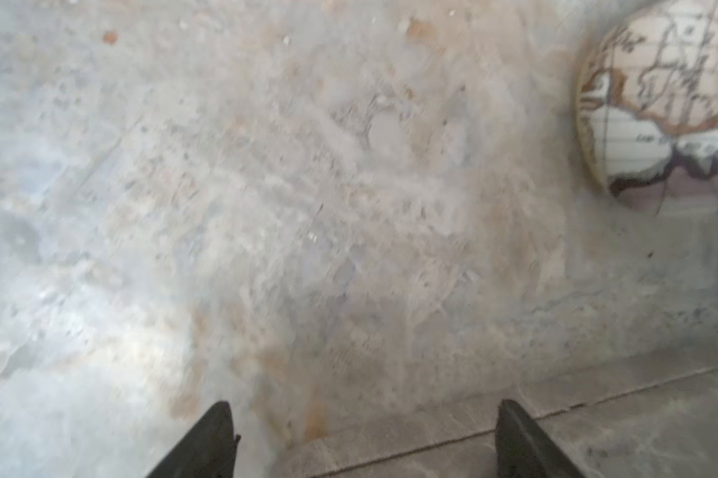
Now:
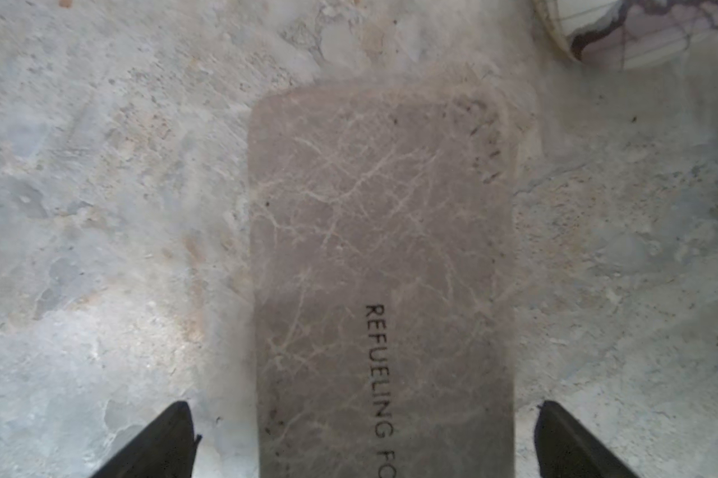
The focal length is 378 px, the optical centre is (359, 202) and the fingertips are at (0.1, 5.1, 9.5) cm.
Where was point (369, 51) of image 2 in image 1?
[416, 146]
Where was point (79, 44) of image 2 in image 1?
[116, 84]
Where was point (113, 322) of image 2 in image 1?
[93, 391]
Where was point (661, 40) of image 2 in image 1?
[698, 202]
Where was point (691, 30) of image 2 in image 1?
out of view
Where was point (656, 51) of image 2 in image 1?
[691, 209]
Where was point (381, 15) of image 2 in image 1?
[432, 114]
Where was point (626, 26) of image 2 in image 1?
[668, 182]
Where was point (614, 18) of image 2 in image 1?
[658, 173]
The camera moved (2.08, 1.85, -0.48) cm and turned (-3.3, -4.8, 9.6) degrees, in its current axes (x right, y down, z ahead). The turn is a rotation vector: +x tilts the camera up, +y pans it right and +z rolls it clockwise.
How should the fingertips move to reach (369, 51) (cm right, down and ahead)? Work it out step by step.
Same point in image 1: (416, 146)
Lens distortion: small
Corrected for the turn = (416, 146) rotated by (3.3, 4.8, -9.6) degrees = (437, 111)
Shift in x = 437 - 369 = 68 px
Pixels from centre = 437 - 359 = 78 px
Depth = (focal length * move right - pixels from centre * move ahead) / shift = (378 * 2.08 - 78 * (-0.48)) / 68 = (786.24 - (-37.44)) / 68 = 823.68 / 68 = 12.1 cm
Right of the camera: about 0.3 cm
Down from the camera: about -4.5 cm
From the fingertips = (right, down, depth) - fingertips = (0.3, -4.5, 12.1) - (0.1, 5.1, 9.5) = (0.2, -9.6, 2.6) cm
If I closed now, would that point be between the fingertips? no
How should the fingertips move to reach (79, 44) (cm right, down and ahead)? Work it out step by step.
Same point in image 1: (116, 84)
Lens distortion: small
Corrected for the turn = (116, 84) rotated by (3.3, 4.8, -9.6) degrees = (138, 105)
Shift in y = 105 - 44 = 61 px
Pixels from centre = 105 - 202 = -97 px
Depth = (focal length * move down - pixels from centre * move ahead) / shift = (378 * 1.85 - (-97) * (-0.48)) / 61 = (699.3 - 46.56) / 61 = 652.74 / 61 = 10.7 cm
Right of the camera: about -7.9 cm
Down from the camera: about -4.2 cm
From the fingertips = (right, down, depth) - fingertips = (-7.9, -4.2, 10.7) - (0.1, 5.1, 9.5) = (-8.0, -9.3, 1.2) cm
If I closed now, would that point be between the fingertips? no
